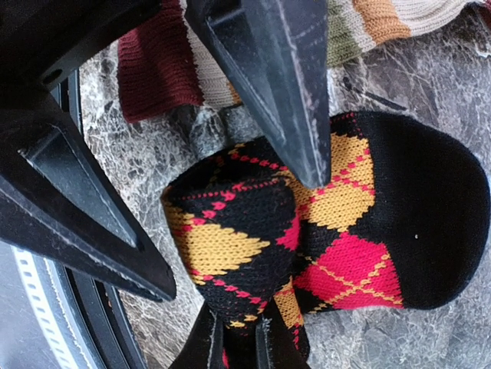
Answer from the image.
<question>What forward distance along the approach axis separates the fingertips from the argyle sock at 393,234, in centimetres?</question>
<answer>0.7 cm along the approach axis.</answer>
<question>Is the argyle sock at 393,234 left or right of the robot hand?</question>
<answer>Looks like right.</answer>
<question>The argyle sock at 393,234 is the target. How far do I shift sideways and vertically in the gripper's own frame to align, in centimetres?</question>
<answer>It's 5.7 cm right and 3.3 cm up.</answer>
